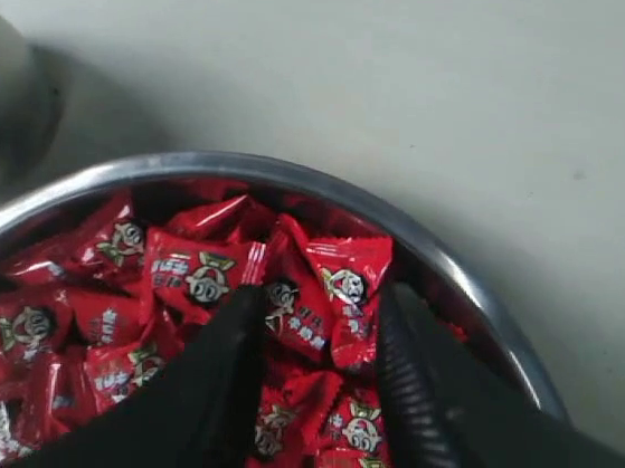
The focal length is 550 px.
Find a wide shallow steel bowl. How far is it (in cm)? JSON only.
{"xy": [316, 197], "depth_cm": 17.2}
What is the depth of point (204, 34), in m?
0.21
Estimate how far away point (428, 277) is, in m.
0.17
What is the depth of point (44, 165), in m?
0.21
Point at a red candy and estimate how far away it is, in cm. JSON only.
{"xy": [191, 275], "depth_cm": 16.6}
